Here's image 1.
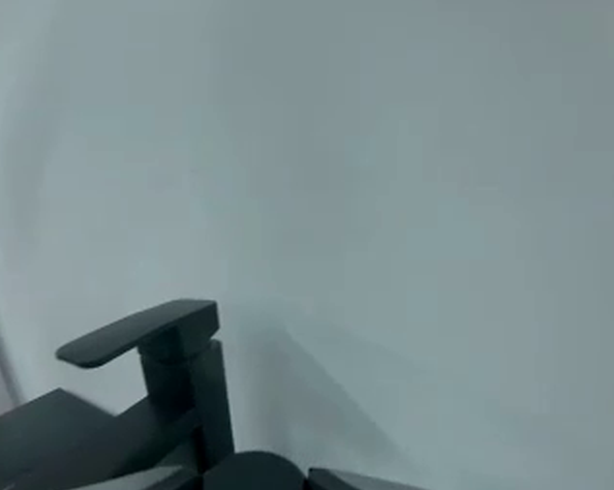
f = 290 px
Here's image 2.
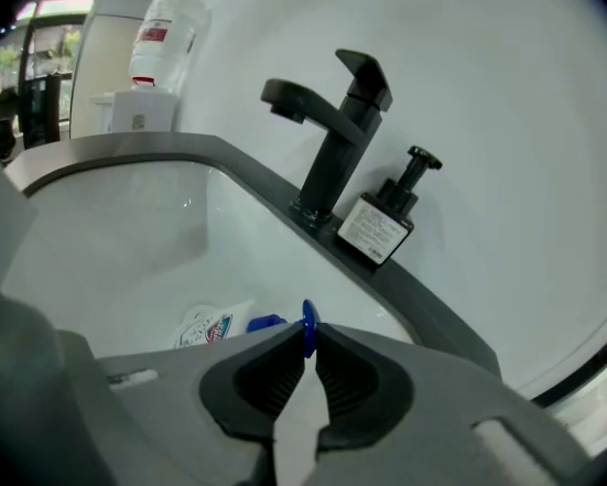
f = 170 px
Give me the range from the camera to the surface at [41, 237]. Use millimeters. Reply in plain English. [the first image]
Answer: The photo places the surface at [41, 237] at a depth of 336 millimeters.
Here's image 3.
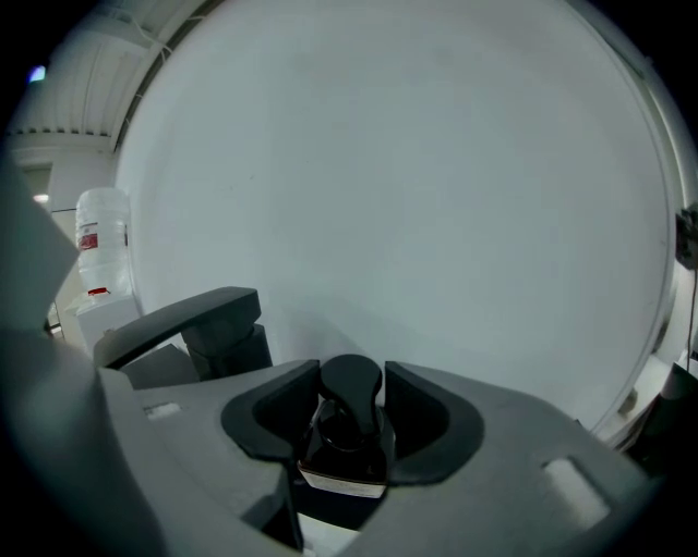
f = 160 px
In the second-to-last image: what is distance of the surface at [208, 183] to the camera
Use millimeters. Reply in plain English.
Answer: Seen from the camera, the surface at [208, 183] lies at a depth of 264 millimeters.
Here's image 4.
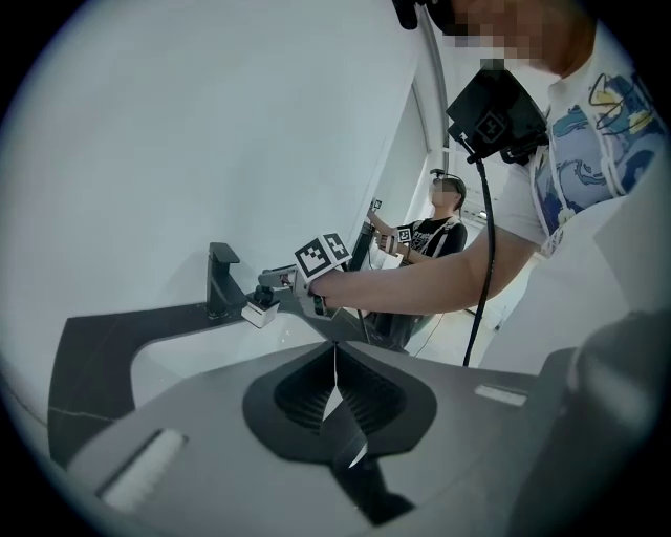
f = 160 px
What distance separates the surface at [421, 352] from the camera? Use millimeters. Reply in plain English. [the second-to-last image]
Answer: From the look of it, the surface at [421, 352] is 114 millimeters from the camera.
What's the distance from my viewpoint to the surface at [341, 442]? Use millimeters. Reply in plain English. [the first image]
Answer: The surface at [341, 442] is at a depth of 188 millimeters.
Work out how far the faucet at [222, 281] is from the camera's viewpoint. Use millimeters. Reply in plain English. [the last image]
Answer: The faucet at [222, 281] appears at a camera distance of 290 millimeters.
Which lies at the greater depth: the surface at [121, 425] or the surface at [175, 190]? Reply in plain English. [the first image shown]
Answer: Between the surface at [121, 425] and the surface at [175, 190], the greater distance from the camera belongs to the surface at [175, 190].
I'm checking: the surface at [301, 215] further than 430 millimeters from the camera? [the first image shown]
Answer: No
